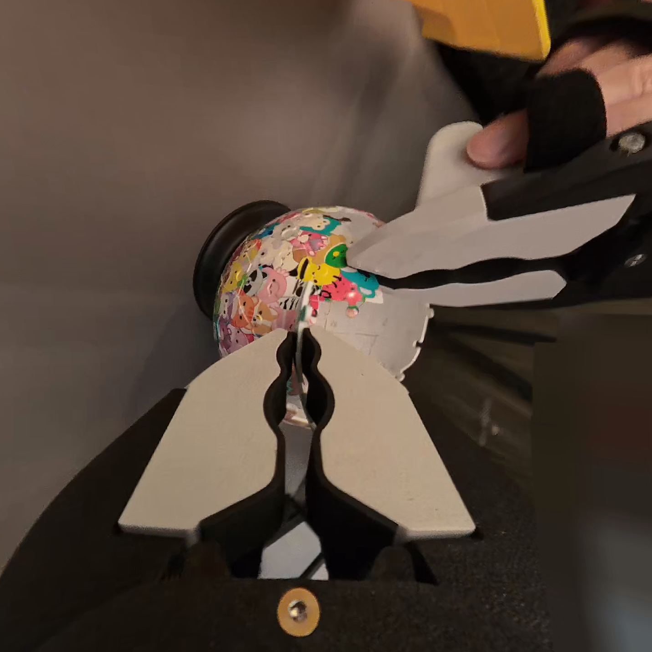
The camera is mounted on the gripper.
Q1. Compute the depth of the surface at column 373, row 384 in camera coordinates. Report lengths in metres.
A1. 0.099

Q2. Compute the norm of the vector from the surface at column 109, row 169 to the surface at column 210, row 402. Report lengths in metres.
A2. 0.130

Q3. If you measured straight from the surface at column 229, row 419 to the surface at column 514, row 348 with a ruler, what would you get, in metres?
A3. 0.434

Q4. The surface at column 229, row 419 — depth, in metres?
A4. 0.083

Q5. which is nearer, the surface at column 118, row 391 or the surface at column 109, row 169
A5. surface at column 109, row 169

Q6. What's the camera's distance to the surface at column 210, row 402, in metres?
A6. 0.088

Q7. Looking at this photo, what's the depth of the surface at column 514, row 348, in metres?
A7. 0.444

